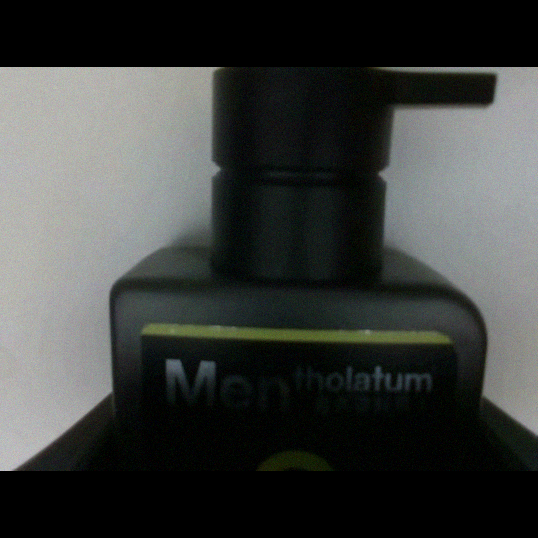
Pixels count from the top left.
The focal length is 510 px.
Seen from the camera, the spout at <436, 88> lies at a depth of eight centimetres.
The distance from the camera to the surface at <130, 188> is eleven centimetres.
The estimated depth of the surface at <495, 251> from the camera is twelve centimetres.
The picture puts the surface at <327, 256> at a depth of eight centimetres.
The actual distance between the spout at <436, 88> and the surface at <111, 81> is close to seven centimetres.
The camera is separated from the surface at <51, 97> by eleven centimetres.
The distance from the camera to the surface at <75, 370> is twelve centimetres.
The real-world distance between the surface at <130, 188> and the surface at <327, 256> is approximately five centimetres.
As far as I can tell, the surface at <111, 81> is eleven centimetres from the camera.
